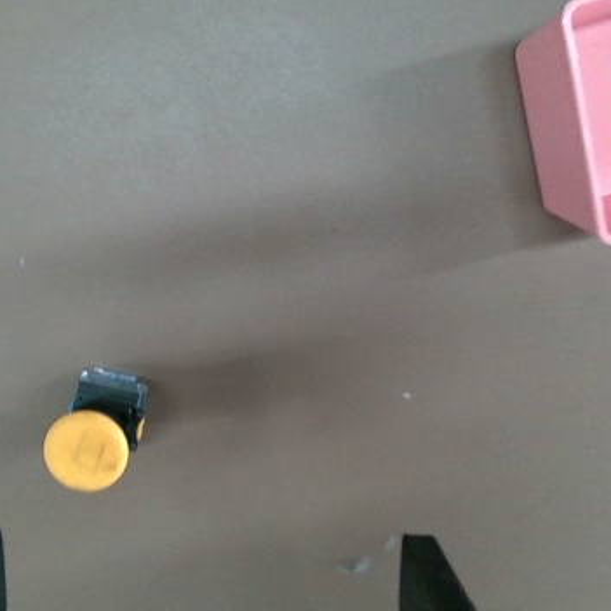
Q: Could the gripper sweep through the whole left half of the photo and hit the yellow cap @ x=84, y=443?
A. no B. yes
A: B. yes
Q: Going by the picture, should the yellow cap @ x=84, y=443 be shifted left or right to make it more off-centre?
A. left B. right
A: A. left
